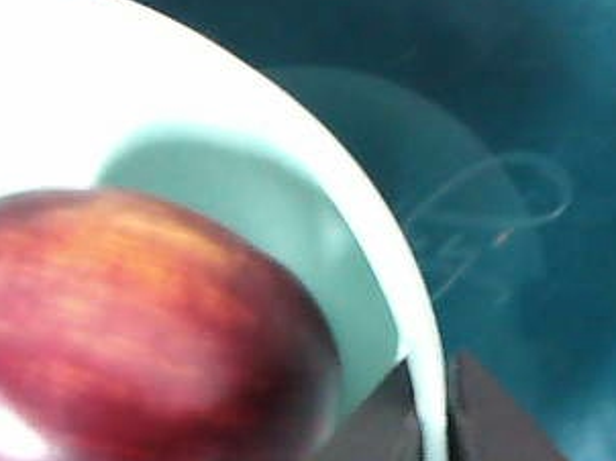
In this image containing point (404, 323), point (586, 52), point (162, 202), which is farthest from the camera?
point (586, 52)

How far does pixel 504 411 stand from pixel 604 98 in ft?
0.232

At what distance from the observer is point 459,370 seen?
0.114m

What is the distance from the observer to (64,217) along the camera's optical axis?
12.6 cm

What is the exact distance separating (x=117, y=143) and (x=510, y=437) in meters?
0.087

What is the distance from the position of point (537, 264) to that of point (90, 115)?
78 millimetres

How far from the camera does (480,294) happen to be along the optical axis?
160mm

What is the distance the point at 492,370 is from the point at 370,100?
0.173 ft

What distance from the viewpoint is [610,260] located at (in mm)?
153

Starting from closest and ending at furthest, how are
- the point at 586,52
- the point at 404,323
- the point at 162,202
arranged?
the point at 404,323
the point at 162,202
the point at 586,52

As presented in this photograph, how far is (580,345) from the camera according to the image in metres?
0.155

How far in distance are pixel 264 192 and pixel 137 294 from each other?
3.7 centimetres

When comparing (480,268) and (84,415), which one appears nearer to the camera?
(84,415)

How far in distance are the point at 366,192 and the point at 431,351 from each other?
19 millimetres

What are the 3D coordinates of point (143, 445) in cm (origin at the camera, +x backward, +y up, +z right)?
(-12.1, -2.7, -2.0)

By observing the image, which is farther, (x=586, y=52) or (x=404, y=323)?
(x=586, y=52)

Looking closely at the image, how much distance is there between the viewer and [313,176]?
14.8 centimetres

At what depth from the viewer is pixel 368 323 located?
0.153 m

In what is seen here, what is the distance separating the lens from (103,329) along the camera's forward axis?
120 millimetres

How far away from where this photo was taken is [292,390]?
13.1 centimetres

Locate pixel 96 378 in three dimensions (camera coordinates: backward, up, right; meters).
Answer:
(-0.120, -0.018, -0.026)

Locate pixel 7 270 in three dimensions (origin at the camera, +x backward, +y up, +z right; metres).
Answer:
(-0.123, -0.005, -0.037)
